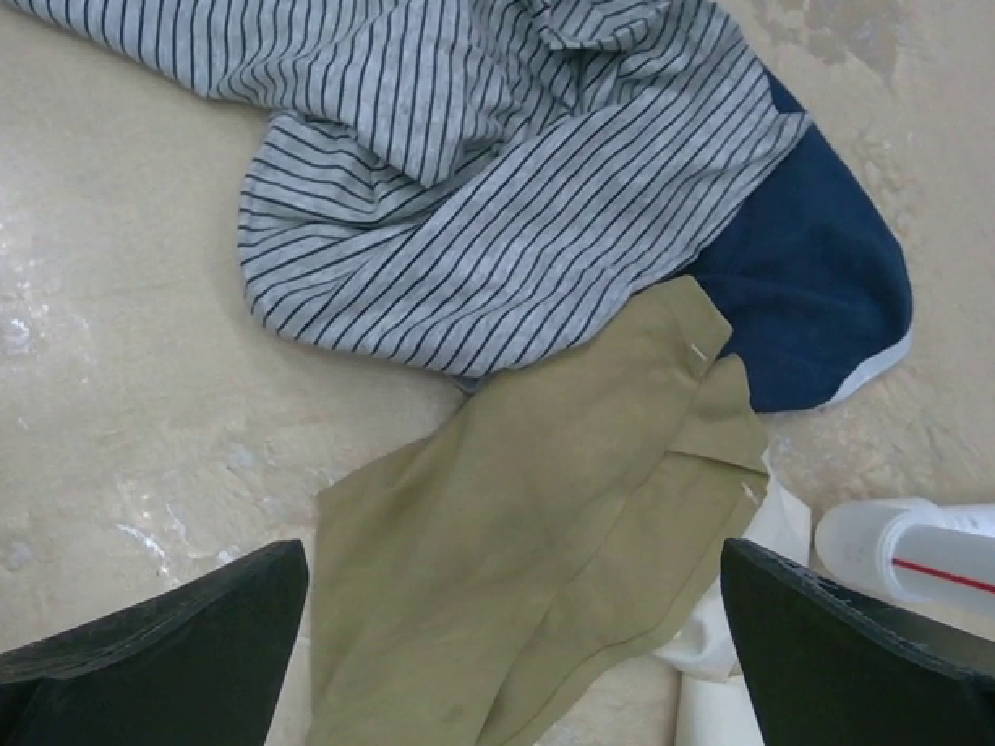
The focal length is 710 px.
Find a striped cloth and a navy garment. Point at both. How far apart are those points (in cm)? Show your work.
Striped cloth: at (527, 138), depth: about 26.6 cm
Navy garment: at (799, 271), depth: about 28.8 cm
Offset in the image plane: about 12.2 cm
Depth offset = 28.8 - 26.6 = 2.2 cm
Straight-line distance = sqrt(offset in the image plane^2 + depth offset^2) = sqrt(12.2^2 + 2.2^2) = 12.4 cm
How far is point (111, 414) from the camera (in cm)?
25.3
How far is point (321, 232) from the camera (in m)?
0.243
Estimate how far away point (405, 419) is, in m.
0.274
